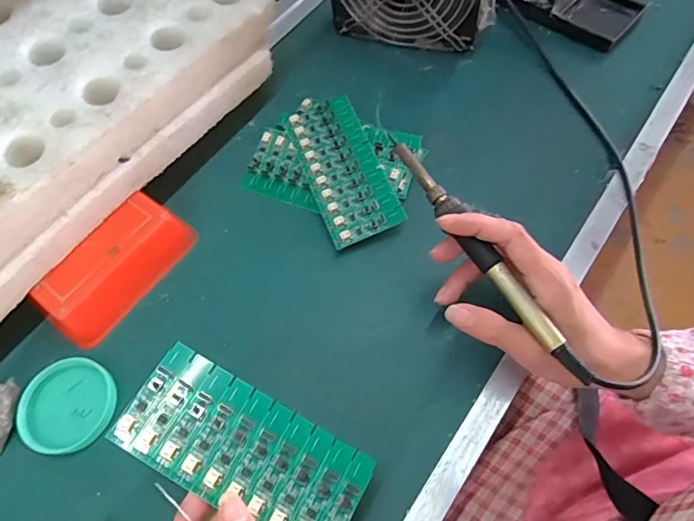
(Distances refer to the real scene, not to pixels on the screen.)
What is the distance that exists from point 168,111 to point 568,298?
1.086 ft

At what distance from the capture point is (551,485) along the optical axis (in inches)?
17.53

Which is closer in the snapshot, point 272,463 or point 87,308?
point 272,463

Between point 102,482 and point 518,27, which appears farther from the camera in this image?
point 518,27

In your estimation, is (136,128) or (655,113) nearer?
(136,128)

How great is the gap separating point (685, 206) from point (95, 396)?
1498 mm

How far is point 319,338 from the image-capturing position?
388 mm

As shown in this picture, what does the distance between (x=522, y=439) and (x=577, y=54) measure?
1.261ft

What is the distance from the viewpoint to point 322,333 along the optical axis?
389mm

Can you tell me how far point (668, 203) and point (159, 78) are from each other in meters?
1.400

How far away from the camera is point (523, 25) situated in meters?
0.511

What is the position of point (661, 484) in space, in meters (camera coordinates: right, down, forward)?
(0.260, 0.184, 0.401)

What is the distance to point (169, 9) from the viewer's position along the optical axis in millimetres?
404

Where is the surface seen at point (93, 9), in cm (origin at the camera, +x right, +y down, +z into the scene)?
(-20.8, -20.6, 39.9)

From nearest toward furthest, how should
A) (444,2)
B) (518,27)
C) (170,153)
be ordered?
(170,153) < (444,2) < (518,27)

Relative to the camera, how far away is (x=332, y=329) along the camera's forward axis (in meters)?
0.390

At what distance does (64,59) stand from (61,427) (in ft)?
0.912

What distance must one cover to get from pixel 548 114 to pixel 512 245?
0.244 metres

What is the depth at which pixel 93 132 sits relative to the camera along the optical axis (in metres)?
0.351

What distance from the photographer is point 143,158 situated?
1.288ft

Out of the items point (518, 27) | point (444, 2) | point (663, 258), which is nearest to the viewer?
point (444, 2)

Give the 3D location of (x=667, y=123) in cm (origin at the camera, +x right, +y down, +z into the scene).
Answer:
(29.3, -12.5, 44.5)

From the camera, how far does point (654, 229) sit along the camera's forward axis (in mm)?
1281
